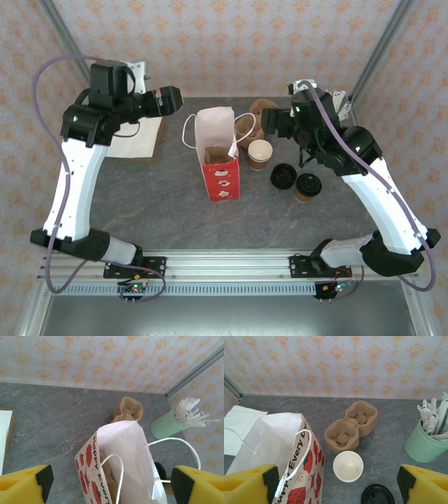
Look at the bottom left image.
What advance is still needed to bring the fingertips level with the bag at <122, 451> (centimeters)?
25.3 centimeters.

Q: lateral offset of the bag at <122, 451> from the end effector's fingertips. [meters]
0.030 meters to the right.

